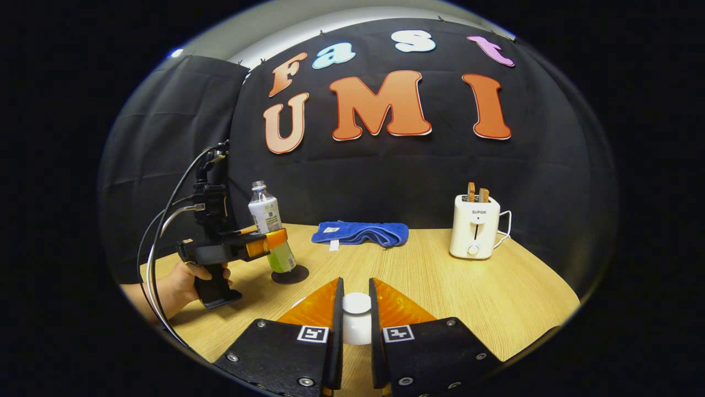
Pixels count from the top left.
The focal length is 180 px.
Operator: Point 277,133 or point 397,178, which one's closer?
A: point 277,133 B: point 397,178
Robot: B
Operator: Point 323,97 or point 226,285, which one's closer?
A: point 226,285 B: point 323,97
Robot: A
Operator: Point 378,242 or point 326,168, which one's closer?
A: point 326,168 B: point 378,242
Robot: B
